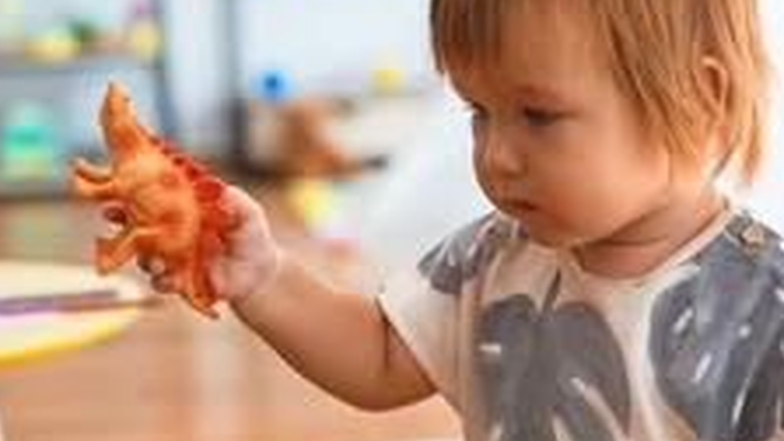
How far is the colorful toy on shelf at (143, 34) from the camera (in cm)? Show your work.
Opposite edges: (143, 0), (143, 62)
Physical size ≈ 17.1 cm
Size in the image = 62 - 0 = 62 px
Focal length ≈ 2100 px
Distance from the camera = focal length · physical size / size in the image = 2100 · 17.1 / 62 = 579.2 cm
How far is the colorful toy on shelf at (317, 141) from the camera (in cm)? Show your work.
Opposite edges: (278, 166), (363, 166)
Physical size ≈ 22.6 cm
Size in the image = 363 - 278 = 85 px
Distance from the camera = focal length · physical size / size in the image = 2100 · 22.6 / 85 = 558.4 cm
